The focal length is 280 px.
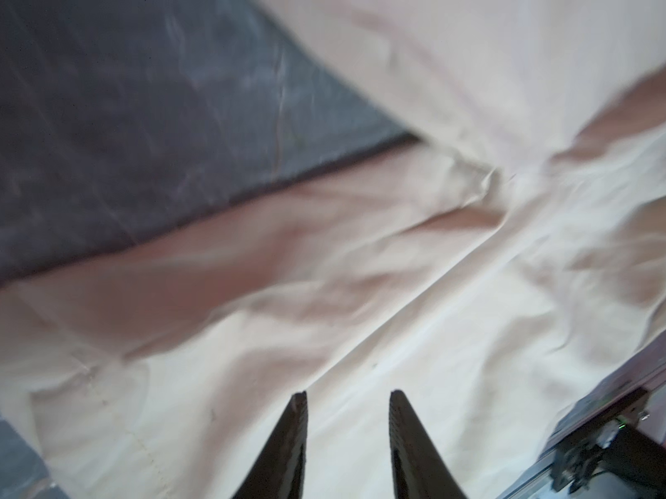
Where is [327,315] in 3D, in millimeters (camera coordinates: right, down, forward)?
(-2, 31, 142)

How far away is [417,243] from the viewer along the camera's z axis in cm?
14.2

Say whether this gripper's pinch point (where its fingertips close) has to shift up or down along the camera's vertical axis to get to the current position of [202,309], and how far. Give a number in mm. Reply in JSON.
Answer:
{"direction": "up", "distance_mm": 27}

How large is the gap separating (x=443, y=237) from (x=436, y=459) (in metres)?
0.099

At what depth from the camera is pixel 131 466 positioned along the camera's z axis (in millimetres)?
125

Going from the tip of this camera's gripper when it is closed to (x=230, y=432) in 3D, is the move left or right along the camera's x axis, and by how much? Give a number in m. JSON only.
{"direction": "left", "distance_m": 0.053}

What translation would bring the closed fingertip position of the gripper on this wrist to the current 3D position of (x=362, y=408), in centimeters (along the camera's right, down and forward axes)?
(1.3, 3.7, 7.1)

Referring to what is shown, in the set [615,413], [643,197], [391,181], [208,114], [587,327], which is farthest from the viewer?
[615,413]

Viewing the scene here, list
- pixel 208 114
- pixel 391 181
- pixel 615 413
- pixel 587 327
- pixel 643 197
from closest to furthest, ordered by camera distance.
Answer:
pixel 208 114 → pixel 391 181 → pixel 643 197 → pixel 587 327 → pixel 615 413

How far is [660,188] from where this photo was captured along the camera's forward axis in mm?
193

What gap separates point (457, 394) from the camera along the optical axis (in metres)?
0.191

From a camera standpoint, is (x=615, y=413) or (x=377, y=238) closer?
(x=377, y=238)

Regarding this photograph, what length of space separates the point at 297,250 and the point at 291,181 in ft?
0.093

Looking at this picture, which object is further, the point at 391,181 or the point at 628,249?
the point at 628,249

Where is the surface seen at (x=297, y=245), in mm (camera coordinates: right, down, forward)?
(-16, -2, 127)

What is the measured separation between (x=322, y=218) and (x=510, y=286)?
0.440ft

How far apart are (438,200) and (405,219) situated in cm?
2.0

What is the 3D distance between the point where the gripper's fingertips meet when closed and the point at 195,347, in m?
0.067

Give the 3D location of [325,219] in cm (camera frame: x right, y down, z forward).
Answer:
(-0.3, -1.3, 12.8)

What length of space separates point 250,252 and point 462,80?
4.78 inches

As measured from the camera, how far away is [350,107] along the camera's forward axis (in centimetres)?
11.8

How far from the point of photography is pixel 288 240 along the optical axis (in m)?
0.125

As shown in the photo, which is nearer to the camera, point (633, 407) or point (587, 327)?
point (587, 327)

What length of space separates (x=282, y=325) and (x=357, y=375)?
5.3 centimetres

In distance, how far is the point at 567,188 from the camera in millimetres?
160

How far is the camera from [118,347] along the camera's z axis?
0.111 meters

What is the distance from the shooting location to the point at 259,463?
2.63 inches
